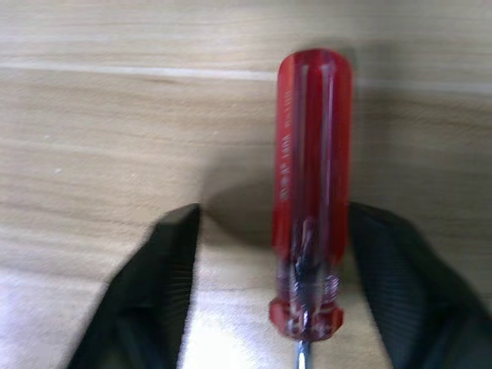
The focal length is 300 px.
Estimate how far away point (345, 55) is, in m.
0.103
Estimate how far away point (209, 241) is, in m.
0.108
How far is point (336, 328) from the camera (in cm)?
9.0
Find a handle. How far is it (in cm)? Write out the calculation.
Position in the image: (311, 154)
Edge pixels: (274, 207), (347, 210)
Size in pixels = sqrt((347 - 274)^2 + (210 - 207)^2) = 73 px
Real size ≈ 2.2 cm
Distance from the camera = focal length * real size / size in pixels = 300 * 2.2 / 73 = 9.0 cm
